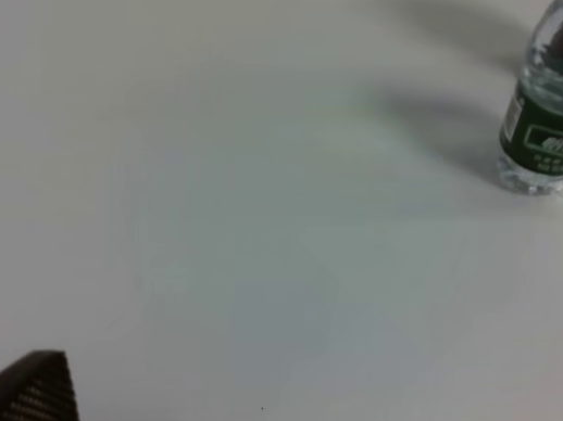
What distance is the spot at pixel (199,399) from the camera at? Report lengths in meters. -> approximately 0.337 m
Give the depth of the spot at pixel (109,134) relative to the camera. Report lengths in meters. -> approximately 0.458 m
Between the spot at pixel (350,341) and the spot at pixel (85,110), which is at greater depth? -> the spot at pixel (85,110)
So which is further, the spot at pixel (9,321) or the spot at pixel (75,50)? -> the spot at pixel (75,50)
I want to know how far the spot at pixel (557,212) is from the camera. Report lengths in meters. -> approximately 0.414 m
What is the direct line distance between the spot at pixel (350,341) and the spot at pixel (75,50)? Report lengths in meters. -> approximately 0.317 m
